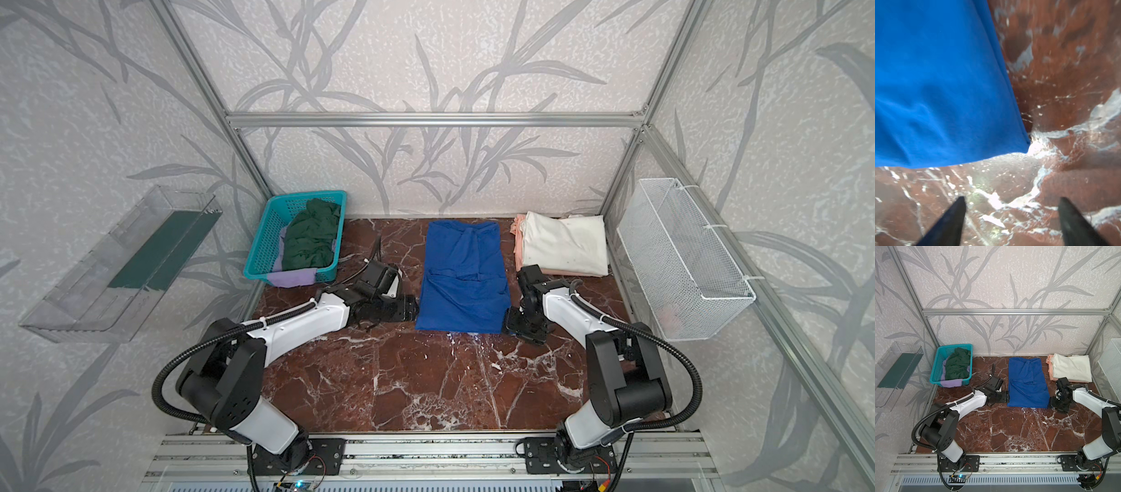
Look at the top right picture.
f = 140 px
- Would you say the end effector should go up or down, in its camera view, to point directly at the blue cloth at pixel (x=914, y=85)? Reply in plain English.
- Up, toward the blue cloth at pixel (x=914, y=85).
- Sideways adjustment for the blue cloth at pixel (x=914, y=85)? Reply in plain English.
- Probably 2.4 in to the left.
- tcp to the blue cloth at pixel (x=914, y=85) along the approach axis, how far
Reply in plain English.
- 1.1 in forward.
